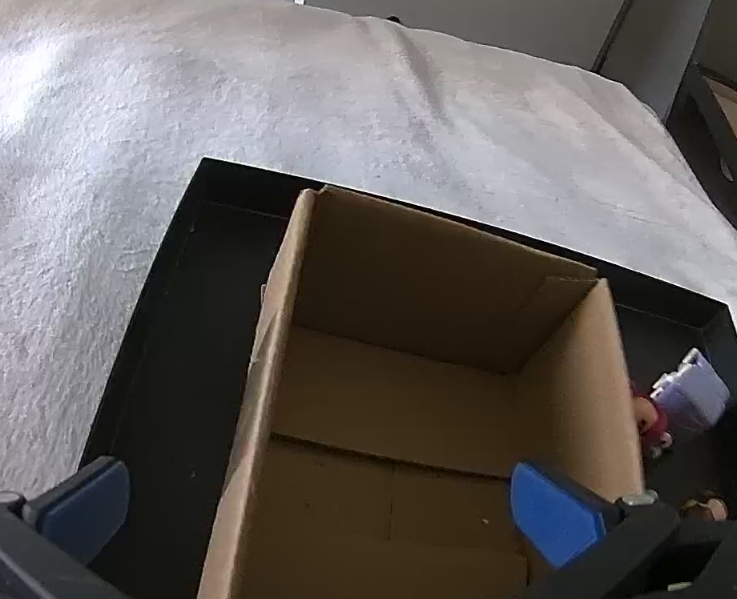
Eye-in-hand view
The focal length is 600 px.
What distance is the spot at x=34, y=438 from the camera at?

~236 millimeters.

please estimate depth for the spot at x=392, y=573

~237 millimeters.

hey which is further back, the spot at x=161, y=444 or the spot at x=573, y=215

The spot at x=573, y=215.

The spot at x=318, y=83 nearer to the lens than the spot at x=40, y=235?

No.

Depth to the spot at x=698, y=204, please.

~549 millimeters.

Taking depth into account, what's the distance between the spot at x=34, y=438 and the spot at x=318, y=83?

~404 millimeters.

